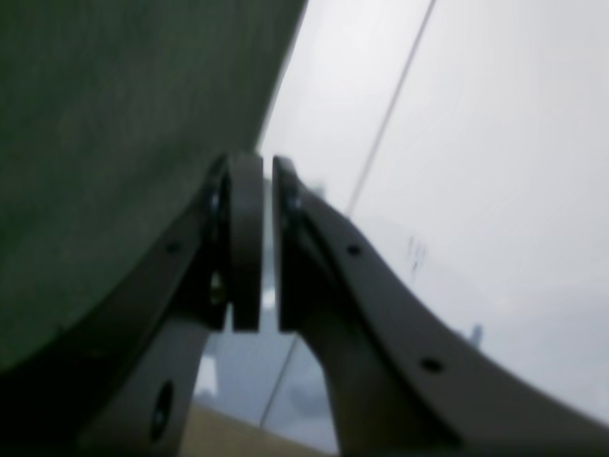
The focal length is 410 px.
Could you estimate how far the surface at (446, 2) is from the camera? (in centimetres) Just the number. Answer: 15.8
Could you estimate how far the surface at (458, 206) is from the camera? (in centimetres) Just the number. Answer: 18.0
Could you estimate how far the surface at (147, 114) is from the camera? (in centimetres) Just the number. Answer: 17.2
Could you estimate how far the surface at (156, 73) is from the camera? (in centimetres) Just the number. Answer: 16.6
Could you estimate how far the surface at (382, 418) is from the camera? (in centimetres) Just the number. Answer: 6.2
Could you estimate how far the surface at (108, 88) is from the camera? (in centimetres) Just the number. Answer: 16.9
